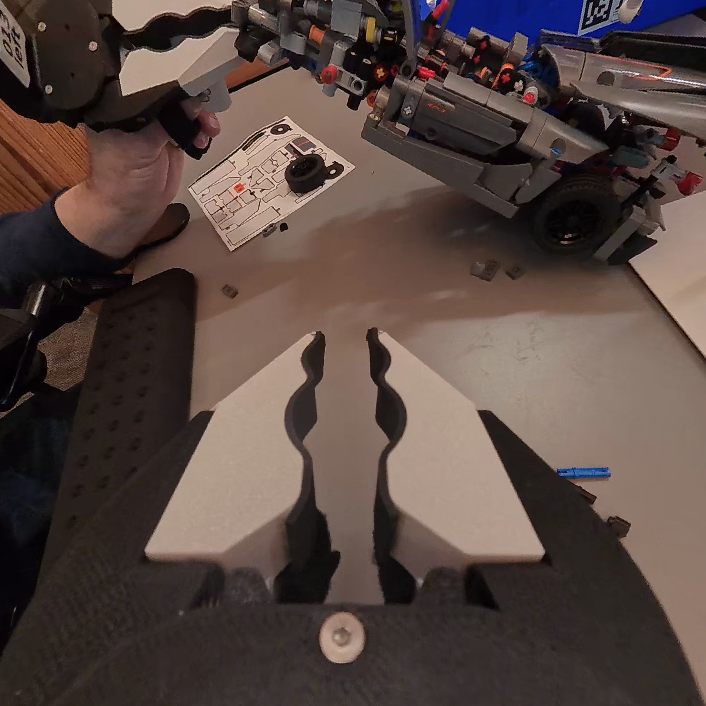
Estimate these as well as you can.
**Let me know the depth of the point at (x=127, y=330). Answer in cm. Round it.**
34

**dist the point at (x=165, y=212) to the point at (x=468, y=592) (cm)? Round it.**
50

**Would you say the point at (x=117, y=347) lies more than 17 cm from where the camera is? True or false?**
true

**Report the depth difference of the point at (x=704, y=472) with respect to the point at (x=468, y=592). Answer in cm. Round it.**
13

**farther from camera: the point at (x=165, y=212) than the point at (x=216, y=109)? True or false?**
true

